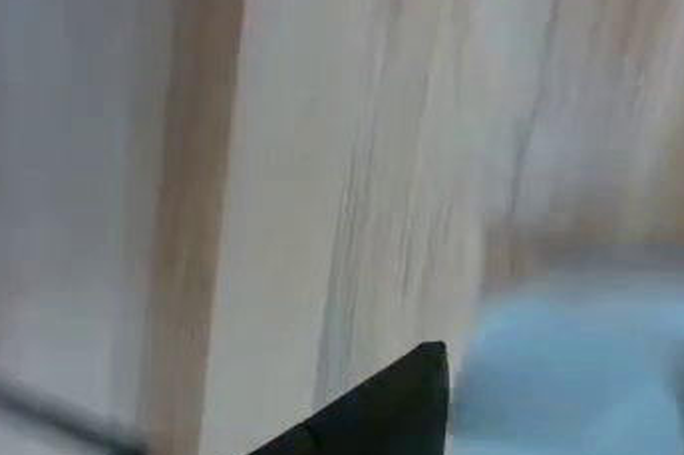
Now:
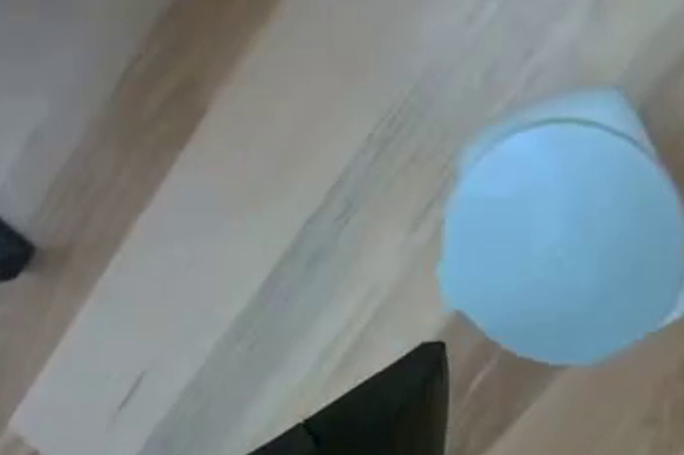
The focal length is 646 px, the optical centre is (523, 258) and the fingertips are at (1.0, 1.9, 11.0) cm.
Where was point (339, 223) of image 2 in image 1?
[347, 321]
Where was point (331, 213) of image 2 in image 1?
[337, 317]
